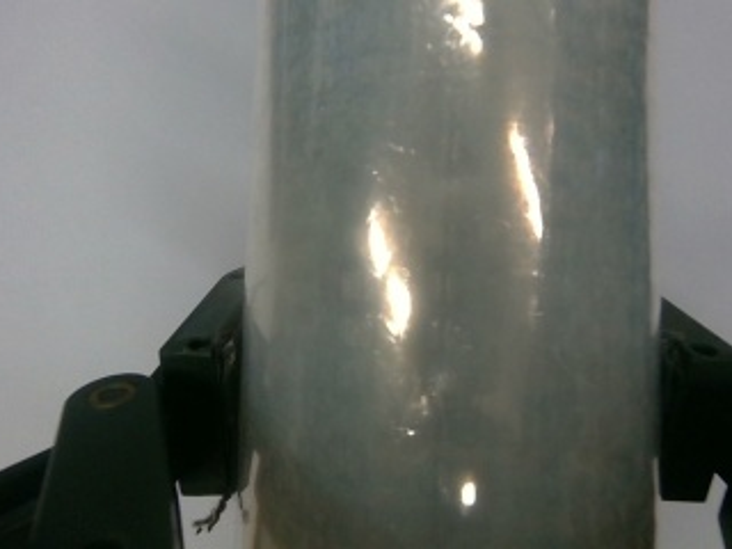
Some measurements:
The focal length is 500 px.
is the spot at pixel (376, 53) nearer to camera compared to the spot at pixel (685, 35)
yes
What's the range from the camera to the roll seen at (451, 227)? (Unit: mm) A rough figure will do.
Roughly 61 millimeters from the viewpoint.
Which has the larger depth value, the spot at pixel (85, 305) or the spot at pixel (474, 239)?
The spot at pixel (85, 305) is further away.
How long would a straight line from the roll seen at (451, 227) to the spot at pixel (474, 239) be? (Unit: mm) A rough figure will do.
My estimate is 3 millimeters.
How much extra depth does the spot at pixel (232, 220) have over the spot at pixel (616, 88)? (Unit: mm) A rough figure will do.
123 millimeters more distance.
Depth of the spot at pixel (138, 207) from the viewer? (Unit: mm) A rough figure will do.
Around 187 millimeters.
Based on this photo, what's the distance between the spot at pixel (232, 220) and the spot at pixel (85, 305)? (Unit: mm) A rough figure will do.
~61 millimeters
